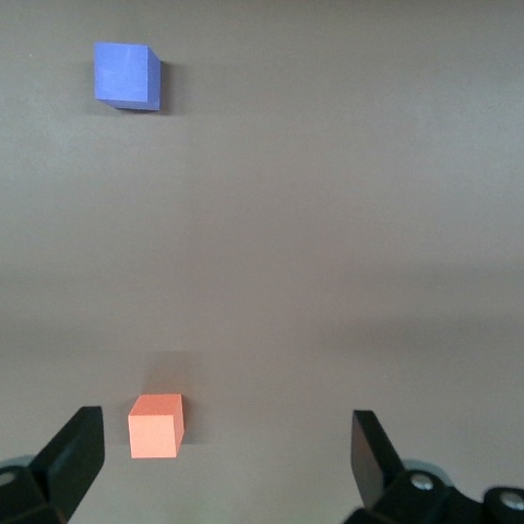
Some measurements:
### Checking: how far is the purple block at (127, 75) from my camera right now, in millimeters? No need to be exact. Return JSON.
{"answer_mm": 468}

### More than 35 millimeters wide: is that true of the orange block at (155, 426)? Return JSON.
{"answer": true}

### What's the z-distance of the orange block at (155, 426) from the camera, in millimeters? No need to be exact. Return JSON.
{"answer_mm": 553}

